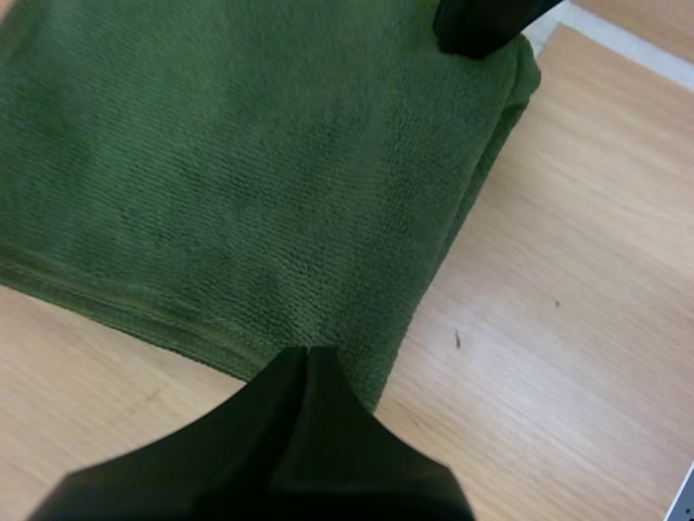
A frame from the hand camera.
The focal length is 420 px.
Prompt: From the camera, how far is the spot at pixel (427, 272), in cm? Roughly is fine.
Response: Around 15 cm

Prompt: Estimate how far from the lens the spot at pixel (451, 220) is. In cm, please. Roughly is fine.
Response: Around 15 cm

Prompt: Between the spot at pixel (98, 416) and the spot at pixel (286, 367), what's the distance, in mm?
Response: Around 127 mm

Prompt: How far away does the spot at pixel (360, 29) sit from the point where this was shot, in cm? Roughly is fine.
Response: Around 17 cm

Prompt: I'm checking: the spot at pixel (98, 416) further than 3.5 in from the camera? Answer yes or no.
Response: Yes

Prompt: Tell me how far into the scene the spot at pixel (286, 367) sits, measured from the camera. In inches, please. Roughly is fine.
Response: Around 4 in

